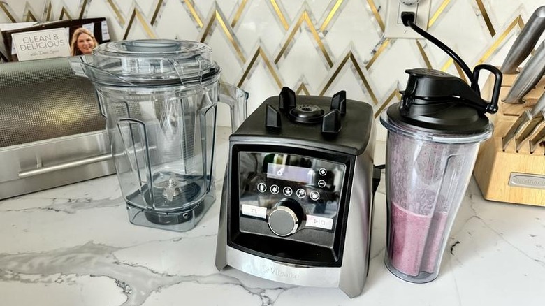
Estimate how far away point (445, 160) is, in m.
0.527
